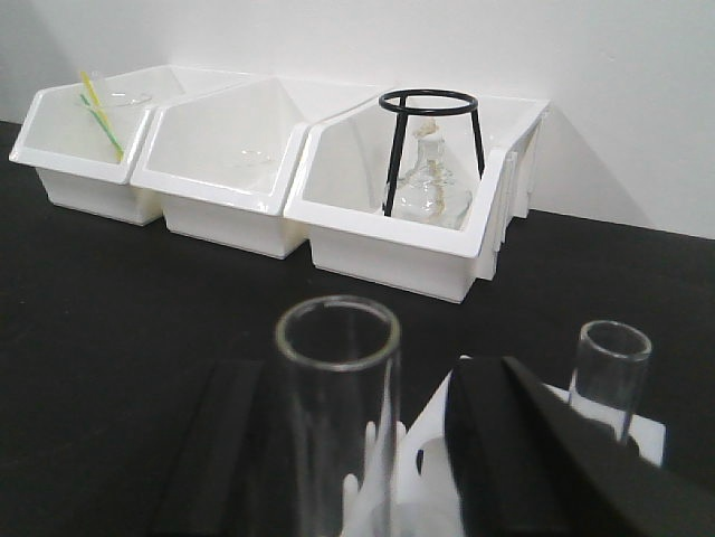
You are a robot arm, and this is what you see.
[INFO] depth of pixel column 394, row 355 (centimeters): 11
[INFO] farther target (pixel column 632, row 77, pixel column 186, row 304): pixel column 632, row 77
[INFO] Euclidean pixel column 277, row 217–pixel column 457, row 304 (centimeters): 16
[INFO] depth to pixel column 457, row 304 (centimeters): 41
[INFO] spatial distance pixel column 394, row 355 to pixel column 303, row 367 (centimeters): 2
